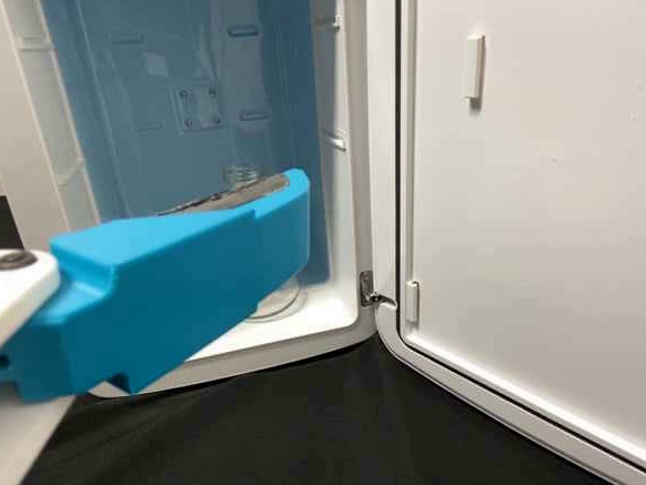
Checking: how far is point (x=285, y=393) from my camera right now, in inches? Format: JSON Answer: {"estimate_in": 15.6}
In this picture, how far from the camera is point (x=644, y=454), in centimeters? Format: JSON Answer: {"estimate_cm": 27.3}
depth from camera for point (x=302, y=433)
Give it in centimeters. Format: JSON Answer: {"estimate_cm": 35.8}
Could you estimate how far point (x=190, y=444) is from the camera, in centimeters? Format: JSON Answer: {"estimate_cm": 35.9}
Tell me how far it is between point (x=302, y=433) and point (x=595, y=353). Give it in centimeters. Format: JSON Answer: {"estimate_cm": 20.4}
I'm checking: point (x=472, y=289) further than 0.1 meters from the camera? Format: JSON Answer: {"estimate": true}
